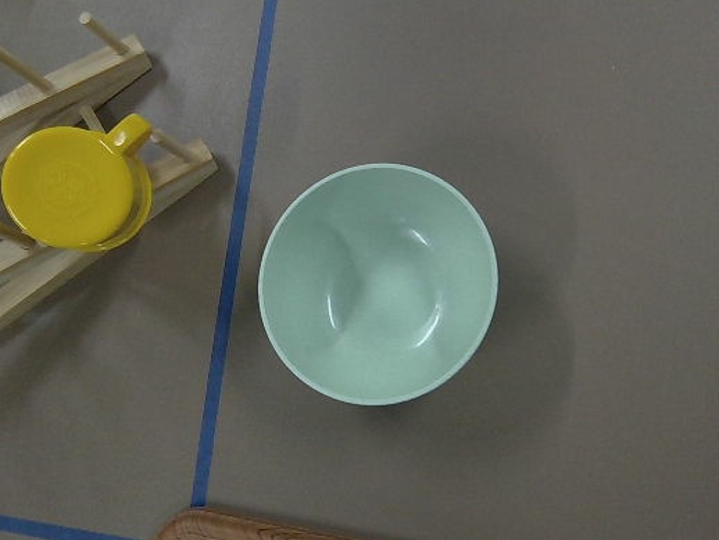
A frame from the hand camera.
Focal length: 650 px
[request] From where this photo was taken, how far away is pixel <106, 189> in millimetres? A rough figure will do. Format: JSON
[reply] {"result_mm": 364}
[request] Compare pixel <225, 225> with pixel <650, 461>: which one is closer to the camera? Format: JSON
[reply] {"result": "pixel <650, 461>"}
[request] Work out how far pixel <14, 272> is from the camera's viewpoint. (Unit: millimetres) A rough figure will do. Format: JSON
[reply] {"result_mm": 428}
[request] Seen from the camera, which is farther off, pixel <95, 189> or pixel <419, 157>? Format: JSON
[reply] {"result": "pixel <419, 157>"}
[request] Calculate the distance from pixel <14, 272> to pixel <225, 225>. (Unit: millimetres) A rough figure will do. Format: JSON
[reply] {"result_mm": 137}
